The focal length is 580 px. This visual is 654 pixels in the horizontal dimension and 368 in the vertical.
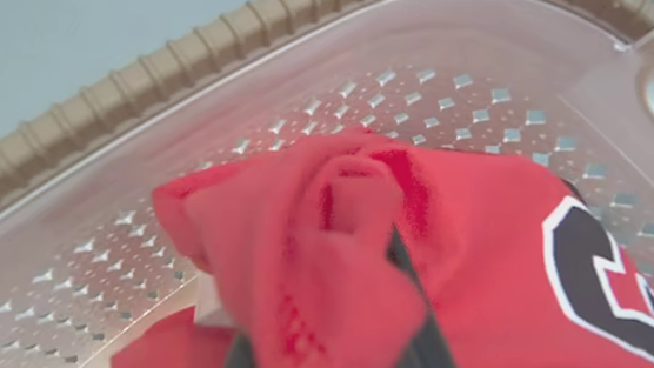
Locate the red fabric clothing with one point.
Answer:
[306,222]

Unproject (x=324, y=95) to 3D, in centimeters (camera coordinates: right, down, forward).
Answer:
(0.0, -2.9, 18.7)

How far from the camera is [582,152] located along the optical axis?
0.18 m

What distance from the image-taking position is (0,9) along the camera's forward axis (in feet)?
1.00

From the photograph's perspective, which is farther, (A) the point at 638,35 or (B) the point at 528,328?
(A) the point at 638,35

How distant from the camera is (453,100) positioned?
19.5cm

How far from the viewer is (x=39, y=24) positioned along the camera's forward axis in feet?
1.00

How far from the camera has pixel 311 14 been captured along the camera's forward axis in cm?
15.0

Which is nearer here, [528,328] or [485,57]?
[528,328]

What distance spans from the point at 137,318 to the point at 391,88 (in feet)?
0.48

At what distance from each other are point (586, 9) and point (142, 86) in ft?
0.38

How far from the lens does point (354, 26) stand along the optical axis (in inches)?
6.38

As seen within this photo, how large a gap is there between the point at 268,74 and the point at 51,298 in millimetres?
105

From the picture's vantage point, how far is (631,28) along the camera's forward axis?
0.14 metres

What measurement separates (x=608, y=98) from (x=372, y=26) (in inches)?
2.81

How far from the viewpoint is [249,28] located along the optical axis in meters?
0.14

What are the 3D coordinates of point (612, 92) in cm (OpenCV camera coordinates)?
(8.1, -2.6, 15.8)

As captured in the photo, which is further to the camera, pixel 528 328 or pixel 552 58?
pixel 552 58
